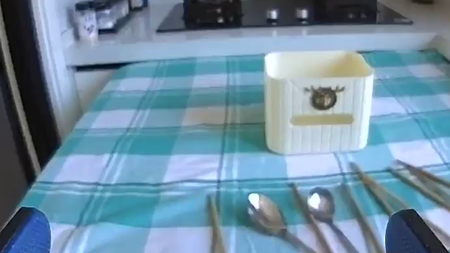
The cream ribbed wooden utensil box near [317, 94] measures 16 centimetres across.
From the viewpoint of this photo, the cream ribbed wooden utensil box near [317, 94] is 56 centimetres away.
